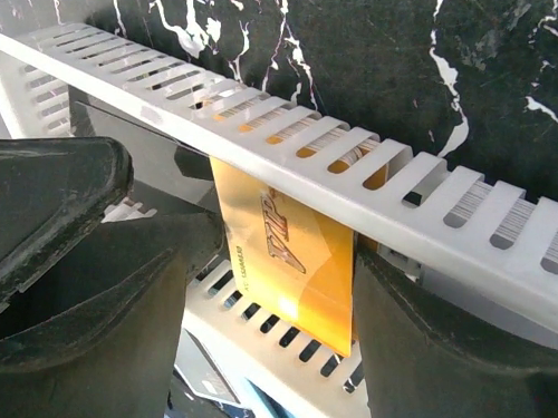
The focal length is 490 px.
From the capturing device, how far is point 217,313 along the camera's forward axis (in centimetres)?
19.4

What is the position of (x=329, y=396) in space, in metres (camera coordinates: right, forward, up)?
(0.017, 0.167, -0.064)

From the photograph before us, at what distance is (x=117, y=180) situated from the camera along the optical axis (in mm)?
106

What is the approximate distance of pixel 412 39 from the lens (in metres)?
0.11

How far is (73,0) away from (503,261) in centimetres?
19.7

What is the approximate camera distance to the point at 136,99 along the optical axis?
130 mm

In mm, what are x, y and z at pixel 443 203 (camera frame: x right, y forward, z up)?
(35, 104, 1)

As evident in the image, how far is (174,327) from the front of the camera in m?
0.13

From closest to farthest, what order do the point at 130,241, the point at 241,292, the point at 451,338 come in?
the point at 451,338
the point at 130,241
the point at 241,292

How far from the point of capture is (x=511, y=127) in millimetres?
107

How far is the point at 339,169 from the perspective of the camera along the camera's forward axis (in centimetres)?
11.6

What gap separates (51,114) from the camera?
22.1 centimetres

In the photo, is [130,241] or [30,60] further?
[130,241]

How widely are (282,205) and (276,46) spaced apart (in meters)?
0.05

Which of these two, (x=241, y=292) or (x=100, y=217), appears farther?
(x=241, y=292)

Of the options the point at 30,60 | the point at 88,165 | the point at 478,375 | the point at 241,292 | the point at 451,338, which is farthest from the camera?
the point at 241,292

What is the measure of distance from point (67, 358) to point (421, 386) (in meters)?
0.06

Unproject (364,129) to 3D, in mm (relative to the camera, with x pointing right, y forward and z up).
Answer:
(24, 135, 22)

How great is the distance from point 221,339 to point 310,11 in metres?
0.12

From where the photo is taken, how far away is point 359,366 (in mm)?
176

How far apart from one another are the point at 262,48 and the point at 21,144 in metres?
0.07

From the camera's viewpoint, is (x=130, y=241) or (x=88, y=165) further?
(x=130, y=241)

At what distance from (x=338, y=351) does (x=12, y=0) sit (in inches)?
9.11
